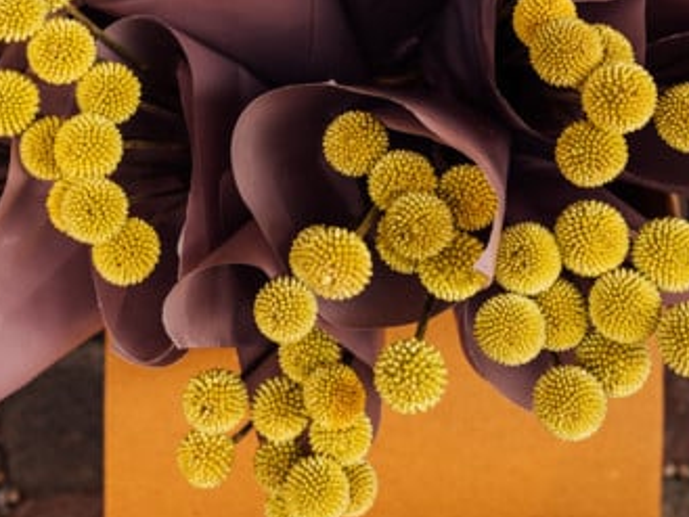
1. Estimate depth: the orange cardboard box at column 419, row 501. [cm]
approximately 78.5 centimetres
